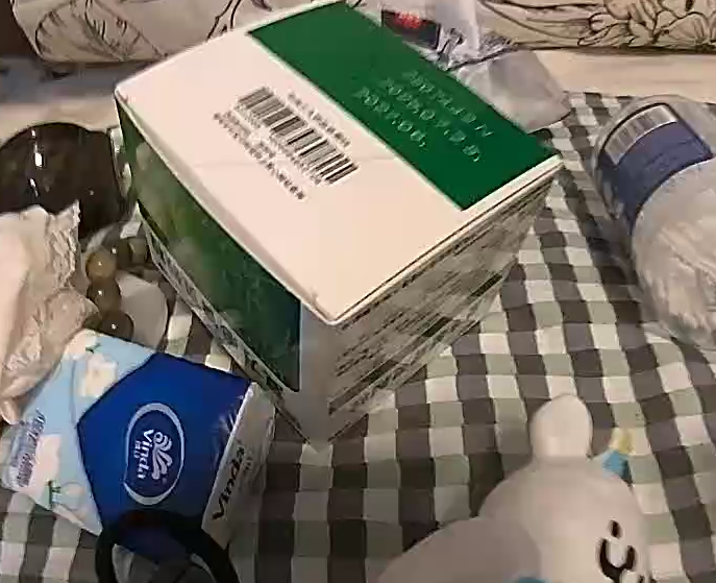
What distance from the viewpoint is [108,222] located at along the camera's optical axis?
286 millimetres

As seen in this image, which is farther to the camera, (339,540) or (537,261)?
(537,261)

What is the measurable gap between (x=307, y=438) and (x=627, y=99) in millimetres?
271

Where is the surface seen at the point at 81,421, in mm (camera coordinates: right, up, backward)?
(-76, -32, -162)

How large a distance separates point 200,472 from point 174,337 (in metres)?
0.09

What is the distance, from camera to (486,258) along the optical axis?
16.0cm

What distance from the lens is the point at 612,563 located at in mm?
114

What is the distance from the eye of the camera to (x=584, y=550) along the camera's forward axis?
115 millimetres

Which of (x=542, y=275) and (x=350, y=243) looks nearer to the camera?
(x=350, y=243)

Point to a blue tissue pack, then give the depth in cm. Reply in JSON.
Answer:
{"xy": [149, 441], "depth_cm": 15.4}

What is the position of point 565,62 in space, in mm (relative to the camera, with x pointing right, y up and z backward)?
(126, 151, -381)

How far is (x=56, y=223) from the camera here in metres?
0.18

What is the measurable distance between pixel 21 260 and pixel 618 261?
20.1 centimetres

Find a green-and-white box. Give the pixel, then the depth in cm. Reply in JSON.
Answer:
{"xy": [336, 190], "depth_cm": 13.7}

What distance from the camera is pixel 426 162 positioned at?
0.14 metres

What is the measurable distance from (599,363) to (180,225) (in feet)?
0.43

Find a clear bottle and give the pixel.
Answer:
(699,233)

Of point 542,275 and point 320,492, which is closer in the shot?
point 320,492

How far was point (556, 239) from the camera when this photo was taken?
9.40 inches

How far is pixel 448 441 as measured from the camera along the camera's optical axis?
0.17 m
